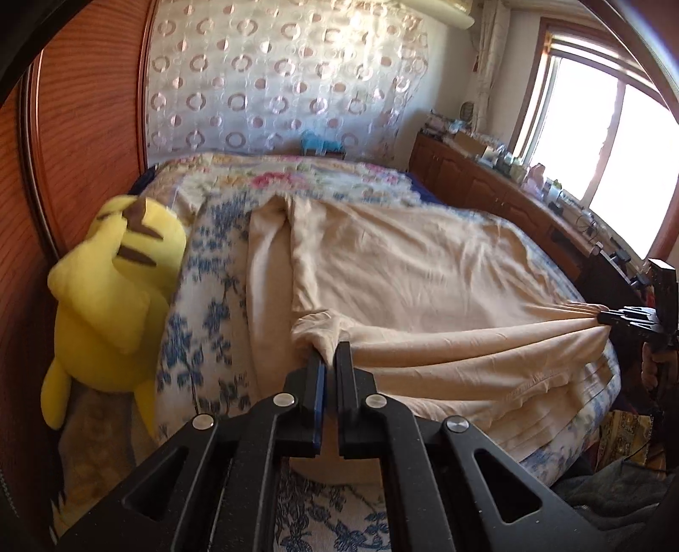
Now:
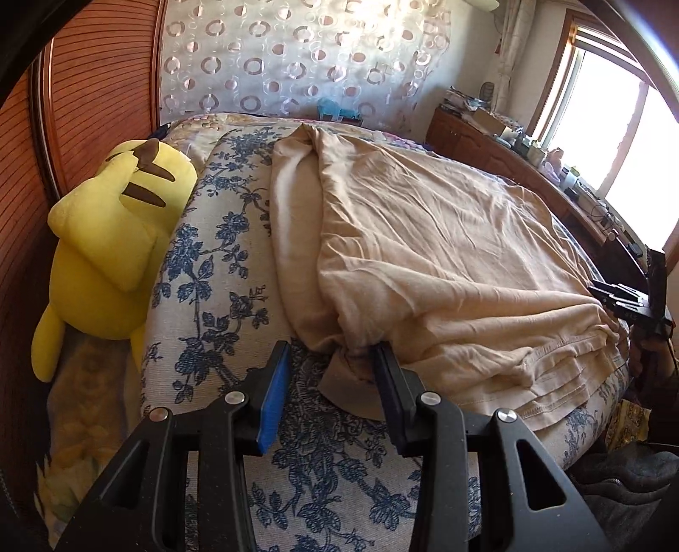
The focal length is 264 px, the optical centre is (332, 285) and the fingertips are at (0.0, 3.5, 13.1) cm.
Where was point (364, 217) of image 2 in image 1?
[329, 303]
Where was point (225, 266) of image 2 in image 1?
[213, 355]
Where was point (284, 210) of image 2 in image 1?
[257, 299]
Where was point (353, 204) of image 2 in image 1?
[319, 289]
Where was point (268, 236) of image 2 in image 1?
[246, 326]
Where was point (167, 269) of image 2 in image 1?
[166, 358]
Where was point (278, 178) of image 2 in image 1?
[253, 261]
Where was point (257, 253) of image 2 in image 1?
[237, 344]
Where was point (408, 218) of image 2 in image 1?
[371, 293]
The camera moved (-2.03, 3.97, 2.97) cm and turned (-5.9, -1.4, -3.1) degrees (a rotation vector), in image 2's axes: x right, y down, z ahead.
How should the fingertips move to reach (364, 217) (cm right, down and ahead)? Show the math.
Match in image 1: (329, 303)
Lens distortion: small
Corrected for the turn = (329, 303) rotated by (5.9, 1.4, 3.1) degrees = (335, 276)
Disparity in y = 276 - 217 = 59 px
Pixels from centre = 276 - 285 = -9 px
Depth = (focal length * move down - pixels from centre * move ahead) / disparity = (264 * 3.97 - (-9) * 2.97) / 59 = (1048.08 - (-26.73)) / 59 = 1074.81 / 59 = 18.2 cm
Right of the camera ~ 2.3 cm
Down from the camera ~ -4.9 cm
Offset = (right, down, depth) - fingertips = (2.3, -4.9, 18.2) - (0.0, 3.5, 13.1) = (2.3, -8.4, 5.1) cm
Between the fingers? no
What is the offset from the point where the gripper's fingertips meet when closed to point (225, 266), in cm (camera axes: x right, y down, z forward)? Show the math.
Match in image 1: (213, 355)
Lens distortion: too large to triangulate
Depth by eye ~ 14.9 cm
Right of the camera ~ -6.5 cm
Down from the camera ~ -1.2 cm
Offset = (right, down, depth) - fingertips = (-6.5, -1.2, 14.9) - (0.0, 3.5, 13.1) = (-6.5, -4.7, 1.8) cm
Between the fingers? no
